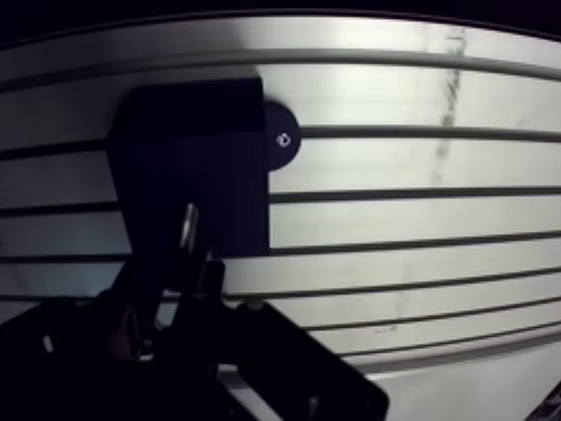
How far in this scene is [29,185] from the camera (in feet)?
0.880

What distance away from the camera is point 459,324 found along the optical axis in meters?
0.409

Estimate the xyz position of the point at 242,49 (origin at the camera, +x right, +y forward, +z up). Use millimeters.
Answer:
(-21, 234, 92)

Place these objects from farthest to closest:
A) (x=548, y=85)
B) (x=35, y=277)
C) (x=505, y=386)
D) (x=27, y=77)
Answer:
(x=505, y=386), (x=35, y=277), (x=548, y=85), (x=27, y=77)

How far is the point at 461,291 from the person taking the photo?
14.75 inches

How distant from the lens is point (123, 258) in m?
0.321

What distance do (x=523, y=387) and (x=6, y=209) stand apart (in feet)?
2.184

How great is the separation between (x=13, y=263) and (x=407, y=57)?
0.341 metres

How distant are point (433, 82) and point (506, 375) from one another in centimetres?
42.5

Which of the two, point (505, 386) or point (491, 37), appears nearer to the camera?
point (491, 37)

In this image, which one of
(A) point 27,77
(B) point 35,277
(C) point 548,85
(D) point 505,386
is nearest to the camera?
(A) point 27,77

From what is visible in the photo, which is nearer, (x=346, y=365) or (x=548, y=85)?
(x=346, y=365)

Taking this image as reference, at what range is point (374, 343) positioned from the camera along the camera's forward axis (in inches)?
16.18

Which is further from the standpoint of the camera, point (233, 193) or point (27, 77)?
point (27, 77)

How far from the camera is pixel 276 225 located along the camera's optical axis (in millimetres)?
308

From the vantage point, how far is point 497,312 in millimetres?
405

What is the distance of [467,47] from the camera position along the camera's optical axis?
0.767ft

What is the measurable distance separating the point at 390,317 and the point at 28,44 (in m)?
0.368

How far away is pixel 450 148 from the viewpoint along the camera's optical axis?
0.912ft

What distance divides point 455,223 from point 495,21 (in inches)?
6.24

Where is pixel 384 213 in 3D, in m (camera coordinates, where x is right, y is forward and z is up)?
(0.076, 0.309, -0.002)

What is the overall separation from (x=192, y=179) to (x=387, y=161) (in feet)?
0.468

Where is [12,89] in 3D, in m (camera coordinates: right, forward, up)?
(-0.170, 0.228, 0.080)
